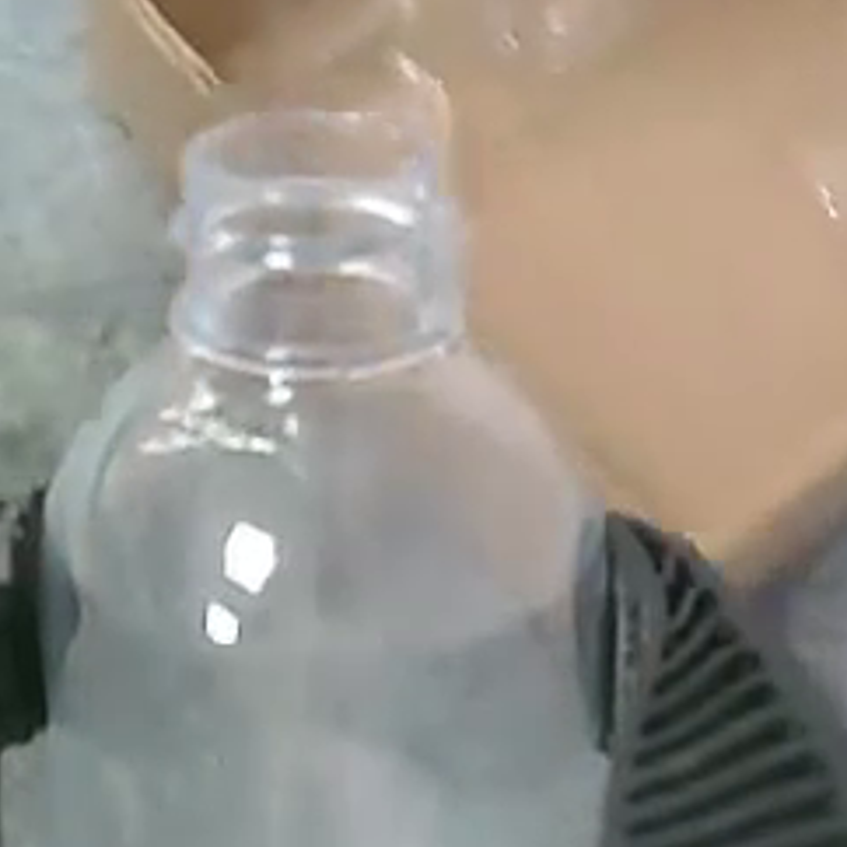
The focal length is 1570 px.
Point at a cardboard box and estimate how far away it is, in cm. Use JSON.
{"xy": [740, 365], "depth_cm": 31.0}
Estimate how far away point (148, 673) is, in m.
0.118
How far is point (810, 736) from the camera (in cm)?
9.9
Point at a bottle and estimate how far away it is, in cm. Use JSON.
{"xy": [306, 792], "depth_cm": 11.9}
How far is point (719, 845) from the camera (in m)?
0.091
